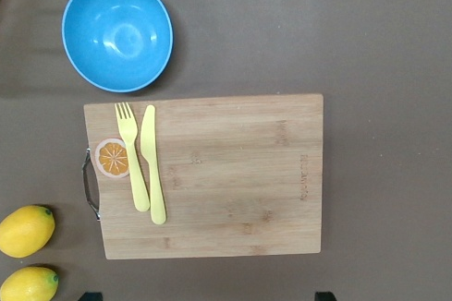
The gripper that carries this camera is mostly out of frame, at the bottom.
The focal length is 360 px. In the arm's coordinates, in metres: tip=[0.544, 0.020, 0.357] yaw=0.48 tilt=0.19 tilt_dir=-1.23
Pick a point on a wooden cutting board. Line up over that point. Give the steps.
Wooden cutting board: pixel (240, 158)
Where the gripper would land: (231, 140)
Error right in the image ≈ 0.013 m
Error up in the image ≈ -0.026 m
Image right, in the arm's axes = (cos(yaw), sin(yaw)) = (cos(0.48), sin(0.48)) = (0.887, 0.462)
Image up, in the arm's axes = (-sin(yaw), cos(yaw)) = (-0.462, 0.887)
Move = error right · image right + error up · image up = 0.013 · (0.887, 0.462) + (-0.026) · (-0.462, 0.887) = (0.024, -0.017) m
Goal = tip + move = (0.544, 0.020) + (0.024, -0.017) = (0.568, 0.003) m
Length of the move = √(0.024² + (-0.017)²) = 0.029 m
Lined up to begin with (within 0.02 m)? 0.029 ≥ 0.02, so no
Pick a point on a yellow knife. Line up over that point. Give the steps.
Yellow knife: pixel (148, 127)
Where the gripper would land: (231, 140)
Error right in the image ≈ -0.115 m
Error up in the image ≈ 0.019 m
Image right, in the arm's axes = (cos(yaw), sin(yaw)) = (cos(0.48), sin(0.48)) = (0.887, 0.462)
Image up, in the arm's axes = (-sin(yaw), cos(yaw)) = (-0.462, 0.887)
Move = error right · image right + error up · image up = -0.115 · (0.887, 0.462) + 0.019 · (-0.462, 0.887) = (-0.111, -0.036) m
Goal = tip + move = (0.544, 0.020) + (-0.111, -0.036) = (0.433, -0.016) m
Length of the move = √((-0.111)² + (-0.036)²) = 0.117 m
Lined up to begin with (within 0.02 m)? 0.117 ≥ 0.02, so no
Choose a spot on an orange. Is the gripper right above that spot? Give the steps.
Orange: pixel (111, 150)
Where the gripper would land: (231, 140)
Error right in the image ≈ -0.170 m
Error up in the image ≈ -0.012 m
Image right, in the arm's axes = (cos(yaw), sin(yaw)) = (cos(0.48), sin(0.48)) = (0.887, 0.462)
Image up, in the arm's axes = (-sin(yaw), cos(yaw)) = (-0.462, 0.887)
Move = error right · image right + error up · image up = -0.170 · (0.887, 0.462) + (-0.012) · (-0.462, 0.887) = (-0.145, -0.089) m
Goal = tip + move = (0.544, 0.020) + (-0.145, -0.089) = (0.399, -0.069) m
Length of the move = √((-0.145)² + (-0.089)²) = 0.170 m
Lined up (within 0.02 m)? 0.170 ≥ 0.02, so no
